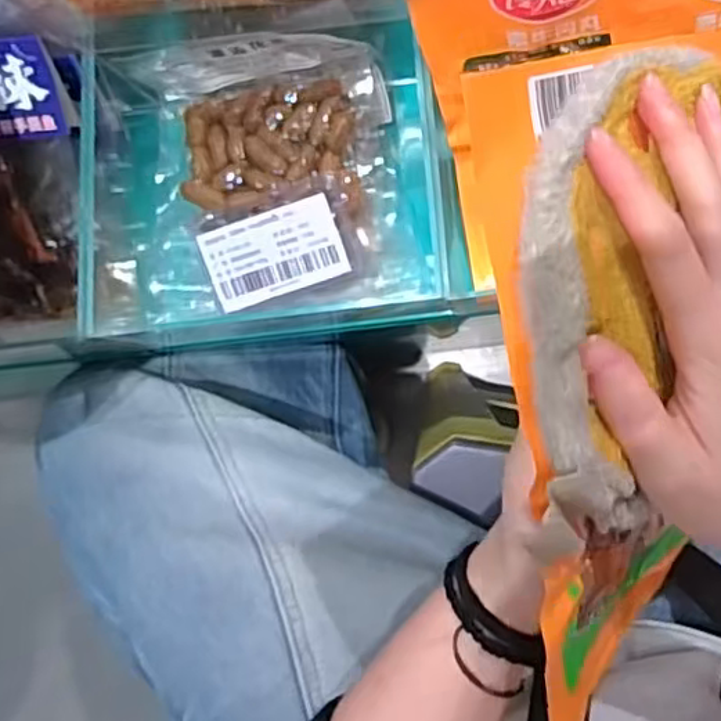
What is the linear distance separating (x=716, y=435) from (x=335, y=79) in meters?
0.36

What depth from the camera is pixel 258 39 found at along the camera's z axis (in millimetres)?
477

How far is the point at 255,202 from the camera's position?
0.51 m

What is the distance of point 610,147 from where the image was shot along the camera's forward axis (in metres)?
0.23

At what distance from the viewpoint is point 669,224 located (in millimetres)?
232

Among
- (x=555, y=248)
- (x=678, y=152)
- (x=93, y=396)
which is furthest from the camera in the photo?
(x=93, y=396)

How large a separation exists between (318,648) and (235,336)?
0.881 ft

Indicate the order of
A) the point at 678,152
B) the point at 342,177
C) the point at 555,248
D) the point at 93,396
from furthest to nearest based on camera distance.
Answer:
the point at 93,396
the point at 342,177
the point at 678,152
the point at 555,248

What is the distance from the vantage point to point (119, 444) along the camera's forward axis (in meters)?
0.58

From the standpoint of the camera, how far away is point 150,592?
1.794 feet

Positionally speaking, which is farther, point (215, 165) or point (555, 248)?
point (215, 165)

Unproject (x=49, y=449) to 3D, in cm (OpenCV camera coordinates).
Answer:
(-20.0, 5.0, 59.7)

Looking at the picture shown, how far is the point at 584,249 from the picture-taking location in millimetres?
220

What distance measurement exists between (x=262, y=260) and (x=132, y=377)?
151 mm

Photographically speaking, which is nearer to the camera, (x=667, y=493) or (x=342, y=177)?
(x=667, y=493)

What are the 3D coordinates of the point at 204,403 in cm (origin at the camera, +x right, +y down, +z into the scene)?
(-10.0, 2.2, 58.2)

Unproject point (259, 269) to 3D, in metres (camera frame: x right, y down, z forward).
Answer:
(-0.060, -0.063, 0.519)

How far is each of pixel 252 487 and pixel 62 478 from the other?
12.9 centimetres

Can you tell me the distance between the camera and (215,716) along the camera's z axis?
51.7 cm

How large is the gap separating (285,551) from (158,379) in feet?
0.54

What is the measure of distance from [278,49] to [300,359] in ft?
0.91

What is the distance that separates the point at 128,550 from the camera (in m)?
0.55
